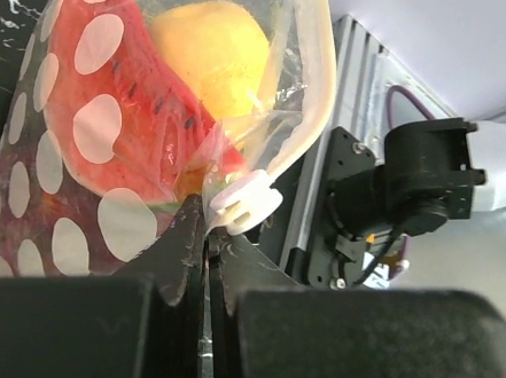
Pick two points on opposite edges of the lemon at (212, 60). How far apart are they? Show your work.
Real span ≈ 3.4 cm
Opposite edges: (186, 83), (258, 24)
Apparent span = sqrt((258 - 186)^2 + (83 - 24)^2) = 93 px
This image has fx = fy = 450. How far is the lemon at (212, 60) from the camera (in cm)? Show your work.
Depth = focal length * real span / apparent span = 450 * 3.4 / 93 = 16.5 cm
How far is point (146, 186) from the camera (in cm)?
15.8
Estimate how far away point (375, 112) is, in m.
0.585
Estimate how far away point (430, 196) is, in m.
0.366
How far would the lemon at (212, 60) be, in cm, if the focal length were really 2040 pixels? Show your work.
Depth = focal length * real span / apparent span = 2040 * 3.4 / 93 = 74.6 cm
